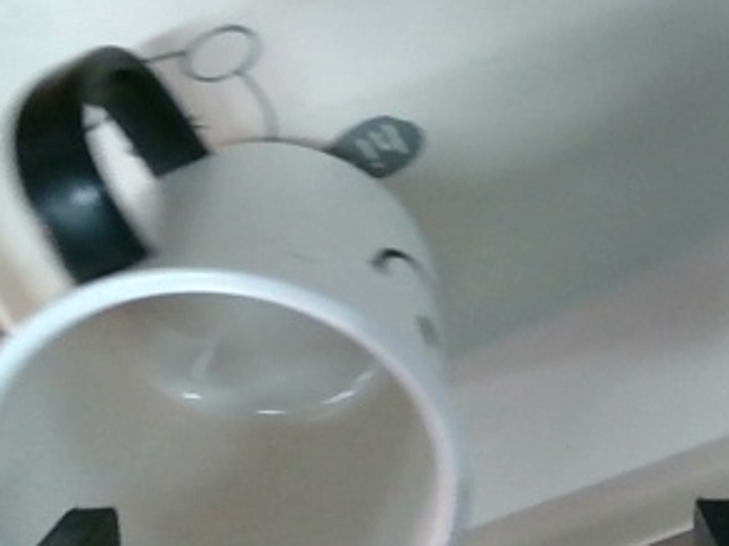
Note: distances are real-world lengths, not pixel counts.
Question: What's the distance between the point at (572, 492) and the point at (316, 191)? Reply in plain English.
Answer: Measured in 3D, the distance from the point at (572, 492) to the point at (316, 191) is 13.4 centimeters.

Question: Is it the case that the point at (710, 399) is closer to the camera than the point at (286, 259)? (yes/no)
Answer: No.

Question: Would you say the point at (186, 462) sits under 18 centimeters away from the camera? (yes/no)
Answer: No.

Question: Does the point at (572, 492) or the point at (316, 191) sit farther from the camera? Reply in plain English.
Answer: As for the point at (572, 492) and the point at (316, 191), the farther away is the point at (572, 492).

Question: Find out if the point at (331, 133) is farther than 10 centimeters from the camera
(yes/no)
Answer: Yes.

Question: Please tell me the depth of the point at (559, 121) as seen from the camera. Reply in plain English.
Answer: The scene depth at the point at (559, 121) is 24.7 centimeters.

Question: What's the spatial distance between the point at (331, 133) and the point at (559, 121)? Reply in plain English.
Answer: Between the point at (331, 133) and the point at (559, 121), the distance is 5.9 centimeters.

